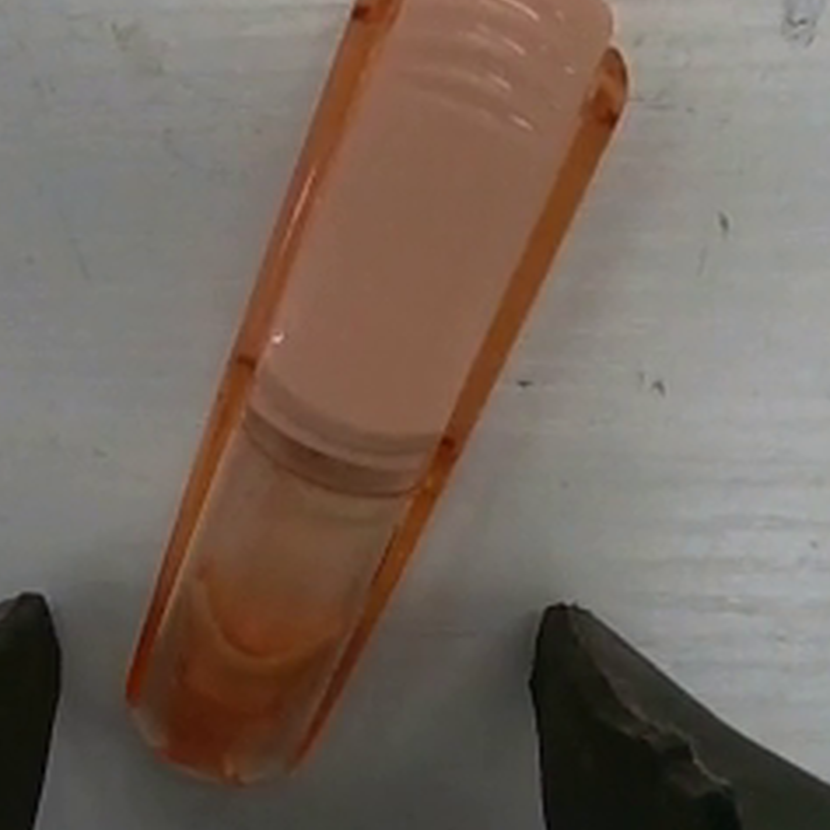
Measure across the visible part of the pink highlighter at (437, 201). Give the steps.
Actual size: about 2.7 cm
Opposite edges: (301, 147), (555, 249)
Apparent size = sqrt((555 - 301)^2 + (249 - 147)^2) = 274 px
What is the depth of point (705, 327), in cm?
14.0
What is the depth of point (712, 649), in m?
0.149
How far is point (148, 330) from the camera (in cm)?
14.1
